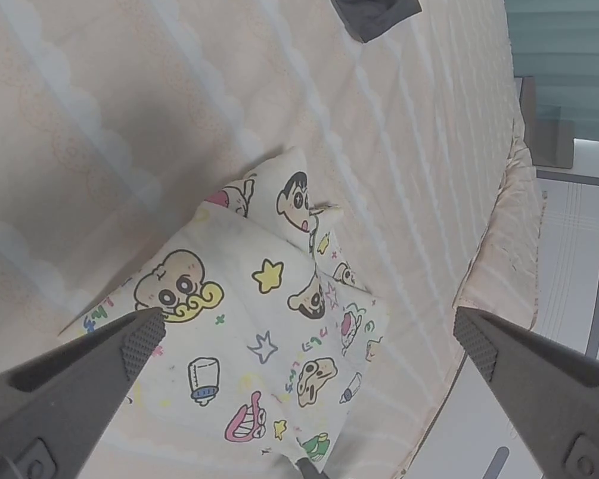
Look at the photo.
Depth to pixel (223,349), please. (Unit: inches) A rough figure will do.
~8 in
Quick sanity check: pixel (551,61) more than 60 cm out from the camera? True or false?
True
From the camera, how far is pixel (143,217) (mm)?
~179 mm
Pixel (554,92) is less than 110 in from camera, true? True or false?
True
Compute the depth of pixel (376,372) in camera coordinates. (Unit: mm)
~504 mm
